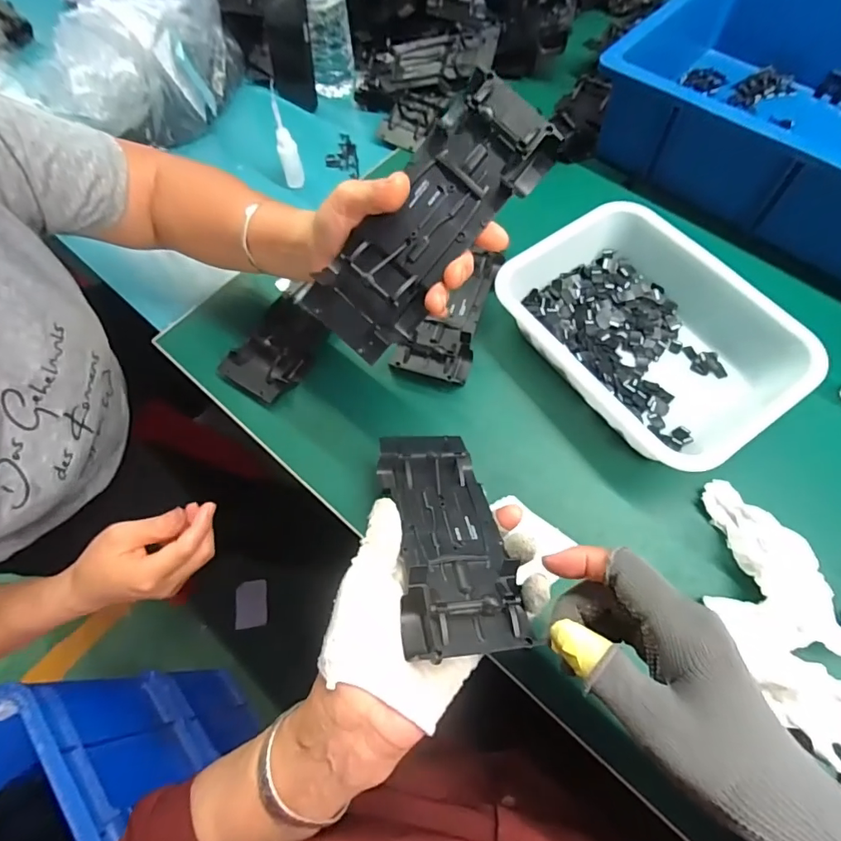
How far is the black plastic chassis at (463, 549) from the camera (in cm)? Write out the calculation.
Edges: (436, 436), (470, 656)
Physical span ≈ 15.4 cm
Span in pixels = √((470 - 436)² + (656 - 436)²) = 223 px
Focal length ≈ 480 px
Distance from the camera = focal length × physical span / span in pixels = 480 × 15.4 / 223 = 33.1 cm
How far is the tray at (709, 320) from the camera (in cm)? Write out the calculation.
Edges: (550, 233), (759, 434)
Physical span ≈ 27.4 cm
Span in pixels = √((759 - 550)² + (434 - 233)²) = 290 px
Distance from the camera = focal length × physical span / span in pixels = 480 × 27.4 / 290 = 45.4 cm
